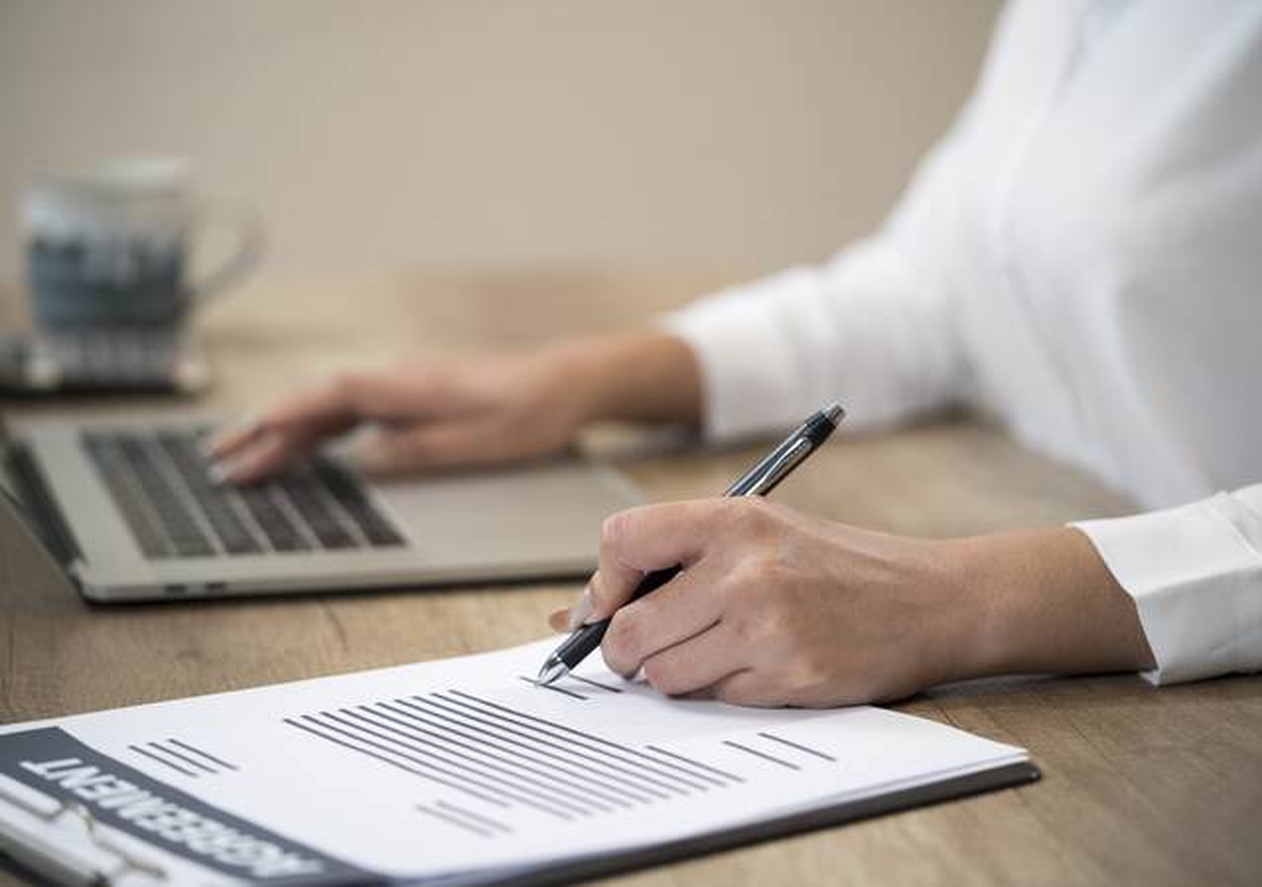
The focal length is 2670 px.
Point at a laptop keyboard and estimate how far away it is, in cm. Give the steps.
Location: (233, 513)
Endpoints: (103, 477), (399, 533)
Size in the image = √((399 − 103)² + (533 − 477)²) = 301 px
Actual size ≈ 12.0 cm
Distance from the camera = focal length × actual size / size in the image = 2670 × 12.0 / 301 = 106.4 cm
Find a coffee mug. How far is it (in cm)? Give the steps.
Location: (123, 247)
Endpoints: (26, 253), (261, 237)
Size in the image = √((261 − 26)² + (253 − 237)²) = 236 px
Actual size ≈ 12.0 cm
Distance from the camera = focal length × actual size / size in the image = 2670 × 12.0 / 236 = 135.8 cm
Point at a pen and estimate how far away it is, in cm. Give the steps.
Location: (740, 487)
Endpoints: (535, 681), (839, 405)
Size in the image = √((839 − 535)² + (681 − 405)²) = 411 px
Actual size ≈ 13.7 cm
Distance from the camera = focal length × actual size / size in the image = 2670 × 13.7 / 411 = 89.0 cm
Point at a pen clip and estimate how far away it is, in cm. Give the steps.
Location: (777, 468)
Endpoints: (742, 495), (807, 440)
Size in the image = √((807 − 742)² + (495 − 440)²) = 85 px
Actual size ≈ 2.8 cm
Distance from the camera = focal length × actual size / size in the image = 2670 × 2.8 / 85 = 88.0 cm
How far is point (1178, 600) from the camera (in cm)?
88.2
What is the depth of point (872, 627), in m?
0.853
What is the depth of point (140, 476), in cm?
110.9
